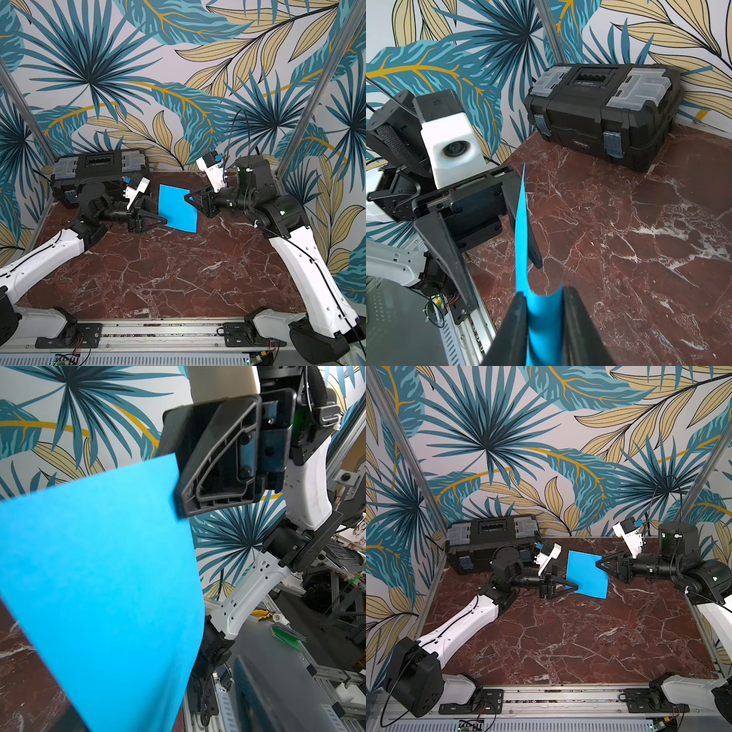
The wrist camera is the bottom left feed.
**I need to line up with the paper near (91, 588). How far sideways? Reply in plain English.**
The side offset from the fingertips to the paper near (91, 588) works out to 23 millimetres left.

